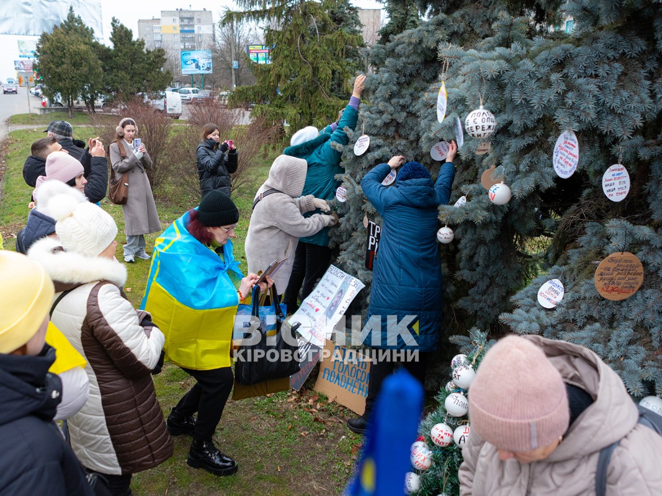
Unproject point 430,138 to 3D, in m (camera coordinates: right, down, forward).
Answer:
(0.78, -0.86, 4.03)

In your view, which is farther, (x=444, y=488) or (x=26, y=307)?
(x=444, y=488)

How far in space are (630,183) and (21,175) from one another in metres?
14.6

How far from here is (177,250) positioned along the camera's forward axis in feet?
10.1

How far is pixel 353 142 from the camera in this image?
4.83 m

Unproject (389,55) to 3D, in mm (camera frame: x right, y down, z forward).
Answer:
(540, -1766, 4693)

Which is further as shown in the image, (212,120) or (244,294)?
(212,120)

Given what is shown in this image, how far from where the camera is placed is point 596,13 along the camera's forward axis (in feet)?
8.80

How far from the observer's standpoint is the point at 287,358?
3.64m

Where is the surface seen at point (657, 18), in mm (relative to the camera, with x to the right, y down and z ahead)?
(1504, -1060, 2371)

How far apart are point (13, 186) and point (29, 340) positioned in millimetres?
12791

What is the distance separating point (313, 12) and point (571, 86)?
36.2 ft

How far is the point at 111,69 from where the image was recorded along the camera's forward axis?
95.0 ft

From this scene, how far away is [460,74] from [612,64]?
0.87 metres

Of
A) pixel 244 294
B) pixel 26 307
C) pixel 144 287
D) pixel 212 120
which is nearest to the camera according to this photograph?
pixel 26 307

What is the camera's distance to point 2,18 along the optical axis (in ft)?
93.3

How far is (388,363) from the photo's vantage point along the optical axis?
4.02 m

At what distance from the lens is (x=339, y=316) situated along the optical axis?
4.52 meters

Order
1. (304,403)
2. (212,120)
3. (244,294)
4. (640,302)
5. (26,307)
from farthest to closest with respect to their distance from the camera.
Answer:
(212,120) → (304,403) → (244,294) → (640,302) → (26,307)

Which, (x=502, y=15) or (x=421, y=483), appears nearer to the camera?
(x=421, y=483)

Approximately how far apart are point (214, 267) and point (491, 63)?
78.0 inches

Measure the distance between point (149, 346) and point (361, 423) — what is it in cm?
217

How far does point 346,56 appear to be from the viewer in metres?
14.2
